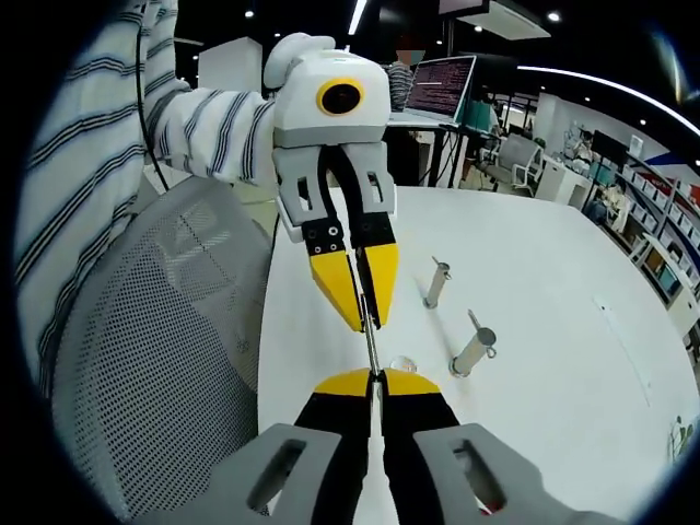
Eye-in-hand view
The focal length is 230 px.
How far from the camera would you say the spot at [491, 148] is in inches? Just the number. 96.7
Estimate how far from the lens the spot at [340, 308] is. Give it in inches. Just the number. 4.9
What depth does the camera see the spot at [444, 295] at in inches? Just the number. 11.5
